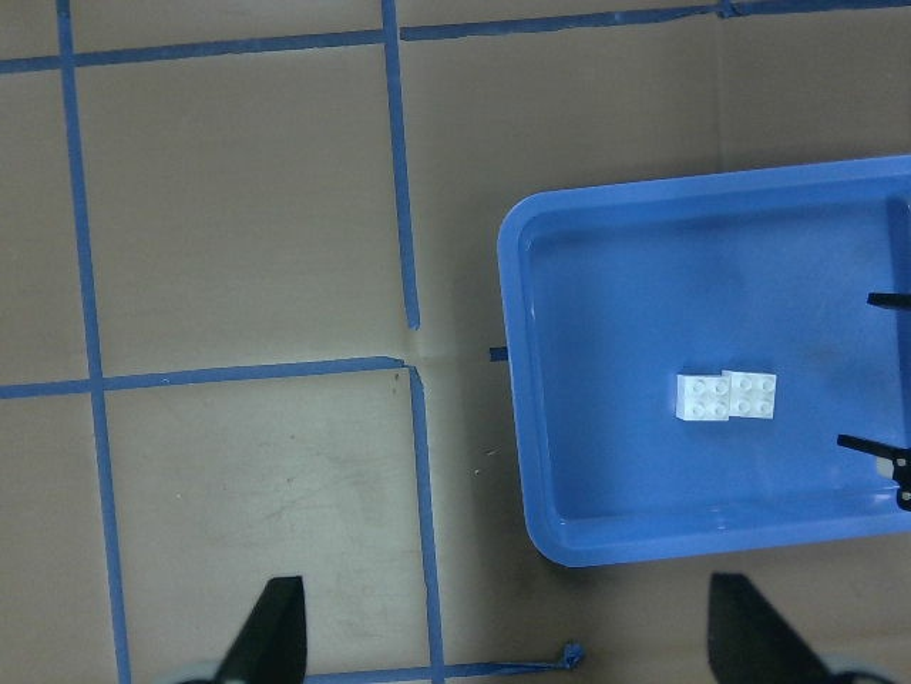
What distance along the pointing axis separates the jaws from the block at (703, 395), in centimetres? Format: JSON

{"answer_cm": 31.6}

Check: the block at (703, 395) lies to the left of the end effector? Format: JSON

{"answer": false}

